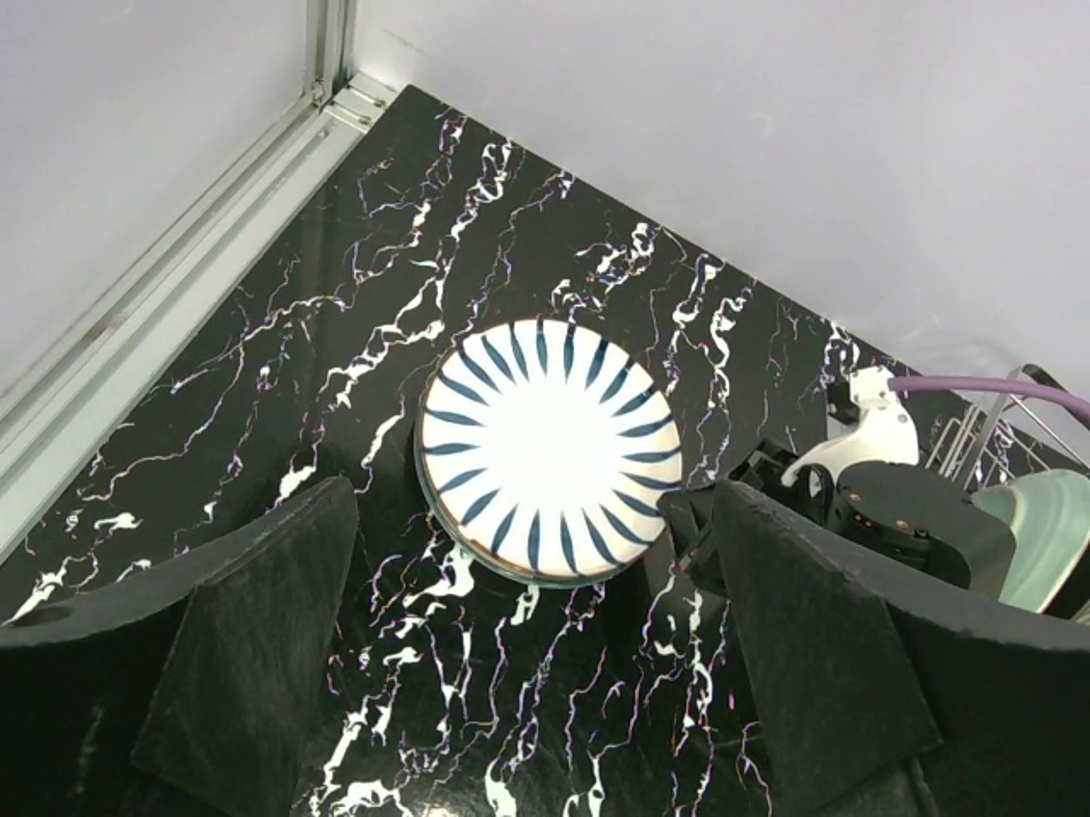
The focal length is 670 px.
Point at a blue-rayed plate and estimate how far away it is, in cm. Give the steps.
Position in the image: (550, 443)
Edges: (431, 380), (663, 525)
Size in the image = sqrt((663 - 431)^2 + (525 - 380)^2) = 274 px
True size: about 19.8 cm
Distance = focal length * true size / size in the image = 670 * 19.8 / 274 = 48.4 cm
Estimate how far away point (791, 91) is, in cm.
52.5
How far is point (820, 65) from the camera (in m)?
0.503
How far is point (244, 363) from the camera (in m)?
0.465
